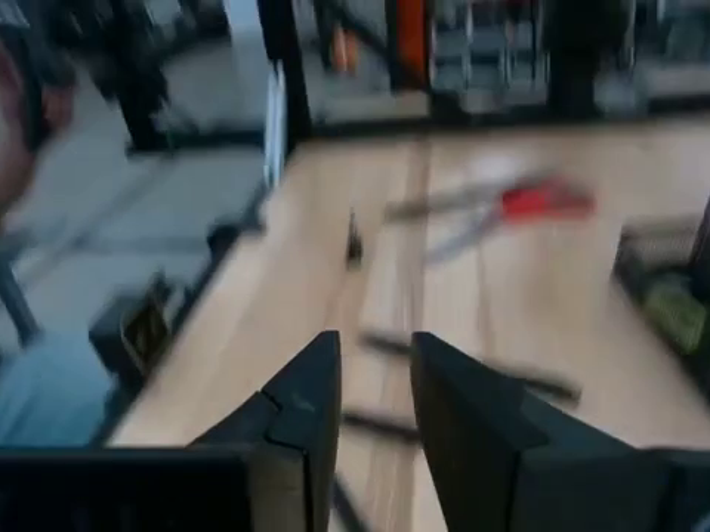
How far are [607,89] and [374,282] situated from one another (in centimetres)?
44.3

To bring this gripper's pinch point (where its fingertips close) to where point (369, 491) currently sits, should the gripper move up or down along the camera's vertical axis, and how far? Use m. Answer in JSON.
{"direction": "down", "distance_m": 0.096}

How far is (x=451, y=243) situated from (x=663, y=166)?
25.1 centimetres

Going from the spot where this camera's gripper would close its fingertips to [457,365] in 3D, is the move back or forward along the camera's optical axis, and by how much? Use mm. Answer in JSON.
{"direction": "back", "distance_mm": 24}

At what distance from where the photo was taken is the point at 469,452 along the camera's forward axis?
73mm

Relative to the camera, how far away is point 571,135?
592 mm

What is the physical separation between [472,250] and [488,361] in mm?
128

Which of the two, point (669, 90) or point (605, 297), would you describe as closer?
point (605, 297)

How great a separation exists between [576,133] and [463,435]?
23.90 inches

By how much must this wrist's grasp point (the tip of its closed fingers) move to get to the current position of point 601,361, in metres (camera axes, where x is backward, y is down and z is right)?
(-0.190, 0.039, 0.146)

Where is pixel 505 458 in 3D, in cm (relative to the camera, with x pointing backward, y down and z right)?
(-6.2, 2.5, 1.9)

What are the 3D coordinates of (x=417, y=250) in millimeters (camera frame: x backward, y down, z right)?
(-423, -14, 54)

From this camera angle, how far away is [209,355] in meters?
0.341

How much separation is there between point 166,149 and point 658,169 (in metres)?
0.639

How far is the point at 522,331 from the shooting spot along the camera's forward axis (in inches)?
12.85

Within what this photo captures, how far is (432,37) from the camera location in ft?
7.071

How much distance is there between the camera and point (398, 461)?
0.840 ft

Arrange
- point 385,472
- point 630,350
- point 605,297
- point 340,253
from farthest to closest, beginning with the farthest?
point 340,253
point 605,297
point 630,350
point 385,472

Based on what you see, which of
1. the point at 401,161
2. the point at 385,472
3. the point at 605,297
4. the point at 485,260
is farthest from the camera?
the point at 401,161

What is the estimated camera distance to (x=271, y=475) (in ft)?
0.132

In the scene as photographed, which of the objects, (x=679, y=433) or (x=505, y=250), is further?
(x=505, y=250)

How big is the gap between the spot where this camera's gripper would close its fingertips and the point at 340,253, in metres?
0.325

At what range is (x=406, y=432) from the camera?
0.271 meters

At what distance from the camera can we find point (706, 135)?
1.795 ft

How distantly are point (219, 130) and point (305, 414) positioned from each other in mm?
719

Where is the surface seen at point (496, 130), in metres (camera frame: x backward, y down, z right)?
(-0.630, -0.175, 0.182)

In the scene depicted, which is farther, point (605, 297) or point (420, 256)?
point (420, 256)
